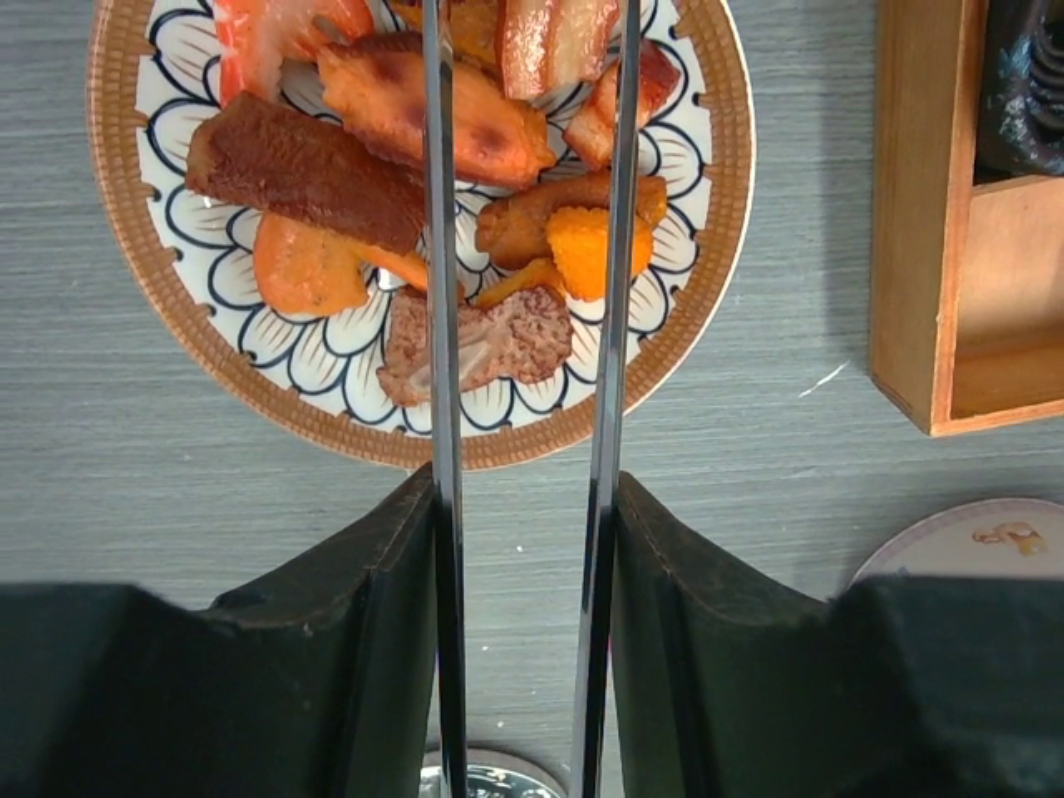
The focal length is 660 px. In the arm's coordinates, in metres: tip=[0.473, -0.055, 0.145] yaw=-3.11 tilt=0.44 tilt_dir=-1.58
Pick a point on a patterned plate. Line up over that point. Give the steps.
Patterned plate: pixel (305, 369)
Spot straight below the gripper: (521, 346)
Error right in the picture ~ -0.082 m
Error up in the picture ~ -0.017 m
Picture right, in the arm's axes = (cos(yaw), sin(yaw)) = (cos(-3.11), sin(-3.11)) = (-1.000, -0.032)
Picture up, in the arm's axes = (-sin(yaw), cos(yaw)) = (0.032, -1.000)
Move = error right * picture right + error up * picture up = -0.082 * (-1.000, -0.032) + (-0.017) * (0.032, -1.000) = (0.081, 0.020) m
Target = tip + move = (0.473, -0.055) + (0.081, 0.020) = (0.554, -0.035) m
Length of the move = sqrt(0.081**2 + 0.020**2) = 0.083 m
Lined up already (within 0.02 m)? 0.083 >= 0.02, so no
